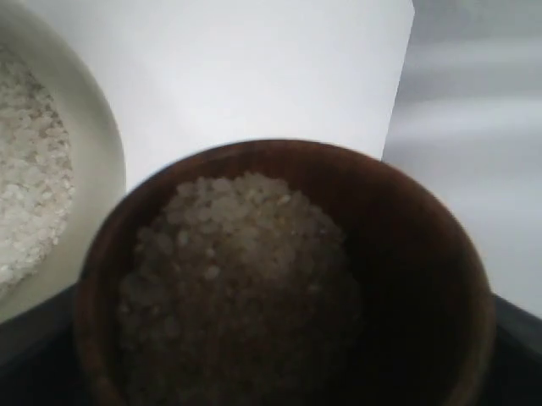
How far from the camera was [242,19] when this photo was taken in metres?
0.31

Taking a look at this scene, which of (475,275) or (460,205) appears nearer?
(475,275)

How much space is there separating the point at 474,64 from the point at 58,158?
694mm

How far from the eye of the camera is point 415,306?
93mm

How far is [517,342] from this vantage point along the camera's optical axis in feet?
0.23

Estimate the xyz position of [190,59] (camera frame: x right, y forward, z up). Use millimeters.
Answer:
(-50, 263, 80)

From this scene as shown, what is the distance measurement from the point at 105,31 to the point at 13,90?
0.08m

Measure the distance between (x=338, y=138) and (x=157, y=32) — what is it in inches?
10.50

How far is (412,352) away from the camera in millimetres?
91

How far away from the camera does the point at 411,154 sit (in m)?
0.68

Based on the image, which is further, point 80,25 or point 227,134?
point 227,134

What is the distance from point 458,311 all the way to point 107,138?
0.465ft

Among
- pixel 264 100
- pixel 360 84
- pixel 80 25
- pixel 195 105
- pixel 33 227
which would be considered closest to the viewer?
pixel 33 227

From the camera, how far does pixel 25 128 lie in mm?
153

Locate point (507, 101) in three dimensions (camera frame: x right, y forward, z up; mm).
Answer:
(360, 639, 131)

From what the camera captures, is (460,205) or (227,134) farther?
(460,205)

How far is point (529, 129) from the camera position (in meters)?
0.61

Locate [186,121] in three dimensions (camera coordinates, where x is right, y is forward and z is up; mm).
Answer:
(-53, 263, 41)

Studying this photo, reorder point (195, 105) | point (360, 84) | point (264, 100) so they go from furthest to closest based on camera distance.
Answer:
point (360, 84) → point (264, 100) → point (195, 105)

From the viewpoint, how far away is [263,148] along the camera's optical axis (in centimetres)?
9.4

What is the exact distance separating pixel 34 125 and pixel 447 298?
0.15 meters

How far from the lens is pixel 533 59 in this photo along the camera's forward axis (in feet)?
2.12

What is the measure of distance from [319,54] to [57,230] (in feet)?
1.04
